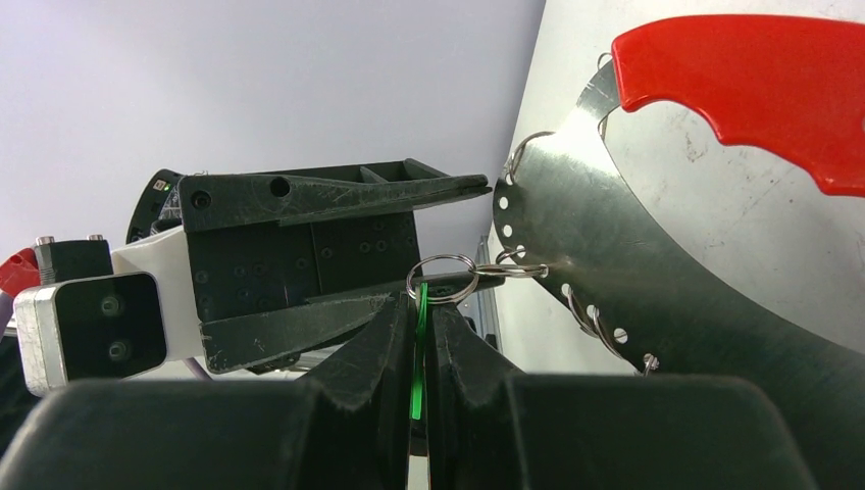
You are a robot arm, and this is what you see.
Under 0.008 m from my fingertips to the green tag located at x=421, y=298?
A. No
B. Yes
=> A
